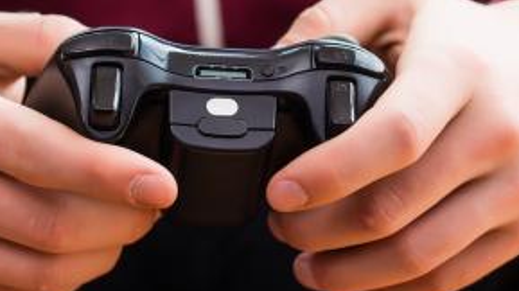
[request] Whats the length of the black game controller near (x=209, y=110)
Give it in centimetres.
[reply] Approximately 13.2 centimeters
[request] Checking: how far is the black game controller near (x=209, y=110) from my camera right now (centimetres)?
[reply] Approximately 74.3 centimeters
